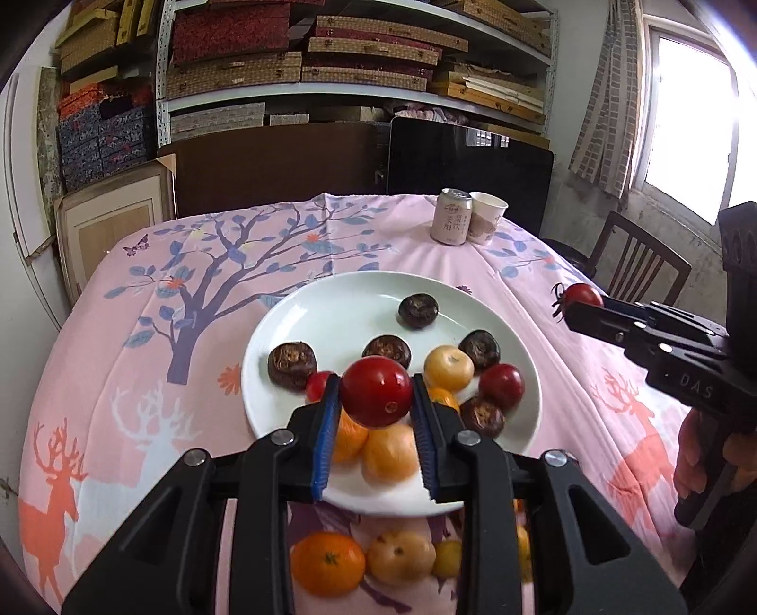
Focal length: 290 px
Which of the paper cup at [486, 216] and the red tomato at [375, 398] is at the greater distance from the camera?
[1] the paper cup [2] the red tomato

[1]

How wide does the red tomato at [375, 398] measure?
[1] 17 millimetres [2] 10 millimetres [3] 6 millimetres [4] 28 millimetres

[4]

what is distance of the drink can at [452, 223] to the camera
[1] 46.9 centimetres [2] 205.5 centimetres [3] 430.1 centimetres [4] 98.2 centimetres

[1]

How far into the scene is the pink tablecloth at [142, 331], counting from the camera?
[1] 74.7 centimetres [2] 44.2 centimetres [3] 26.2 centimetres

[3]

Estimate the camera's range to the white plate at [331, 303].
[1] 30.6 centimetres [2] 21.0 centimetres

[1]

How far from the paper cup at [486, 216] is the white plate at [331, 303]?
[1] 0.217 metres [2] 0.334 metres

[2]

